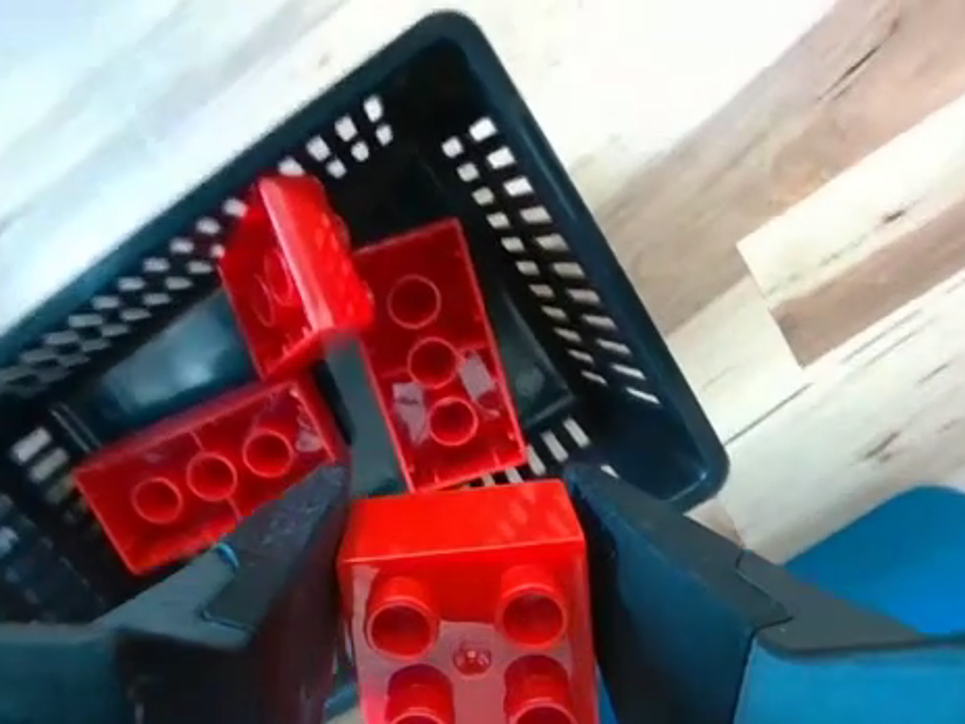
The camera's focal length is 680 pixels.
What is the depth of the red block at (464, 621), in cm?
8.7
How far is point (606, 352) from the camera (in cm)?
15.6
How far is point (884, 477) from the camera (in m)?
0.207
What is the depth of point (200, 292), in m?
0.182
